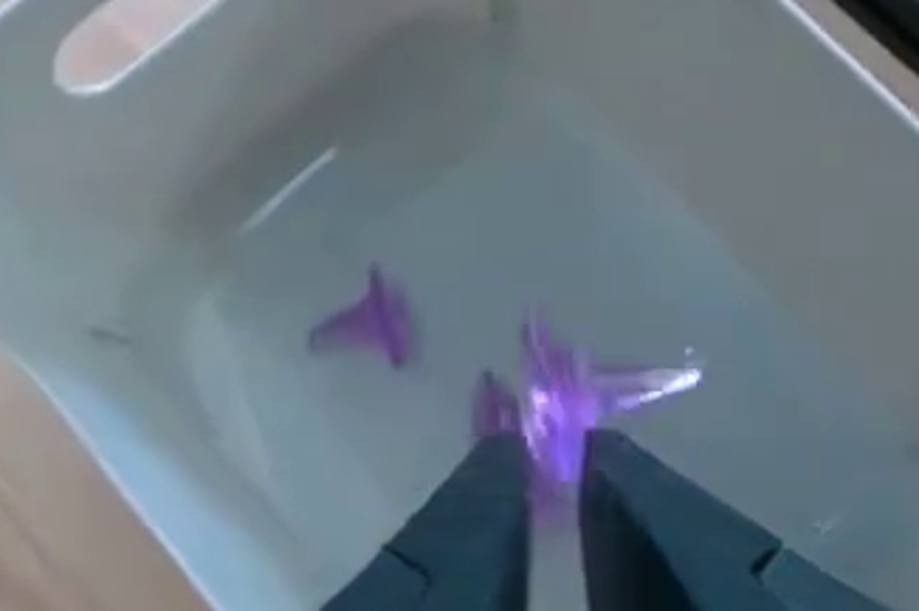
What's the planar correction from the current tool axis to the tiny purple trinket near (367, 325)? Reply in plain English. The sideways and vertical offset from the gripper's axis to the tiny purple trinket near (367, 325) is 3.6 centimetres left and 2.4 centimetres down.
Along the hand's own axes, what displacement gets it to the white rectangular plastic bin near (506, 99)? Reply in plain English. In the tool frame, the white rectangular plastic bin near (506, 99) is offset from the fingertips by 0.3 centimetres left, 2.5 centimetres up and 13.7 centimetres forward.
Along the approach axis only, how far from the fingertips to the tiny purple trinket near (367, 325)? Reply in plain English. The approach-axis offset between the TCP and the tiny purple trinket near (367, 325) is 10.8 centimetres.
